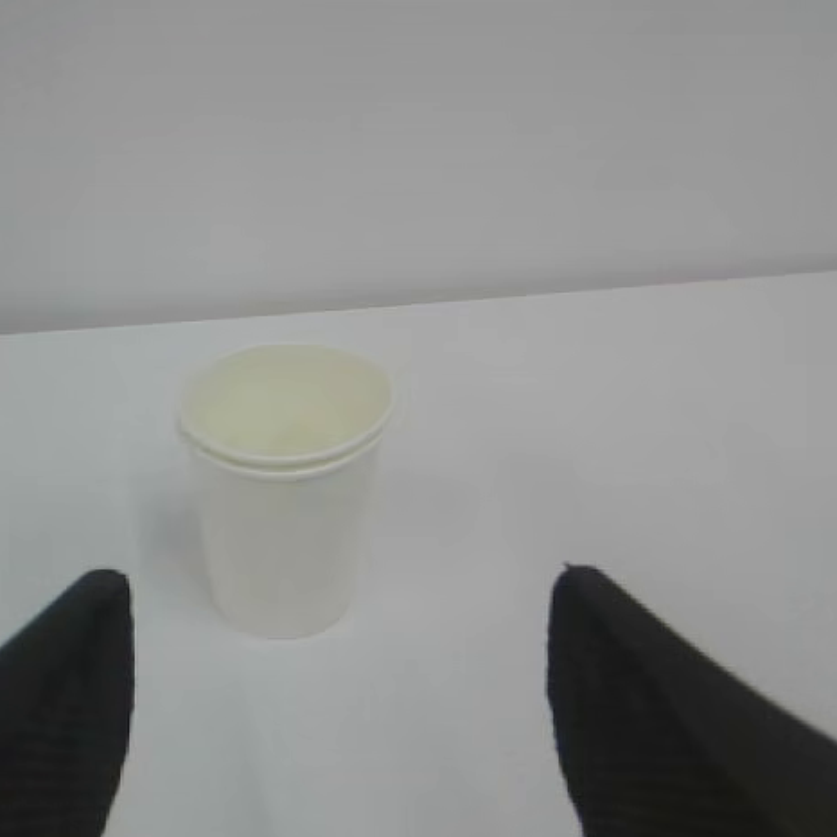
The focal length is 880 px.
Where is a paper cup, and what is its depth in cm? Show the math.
Pixel: (282, 422)
Edge pixels: (240, 627), (298, 345)
Size in the image = √((298 − 240)² + (627 − 345)²) = 288 px
Real size ≈ 10.1 cm
Depth = focal length × real size / size in the image = 880 × 10.1 / 288 = 30.9 cm
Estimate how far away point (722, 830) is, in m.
0.071
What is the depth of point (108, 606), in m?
0.107
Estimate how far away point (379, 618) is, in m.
0.321
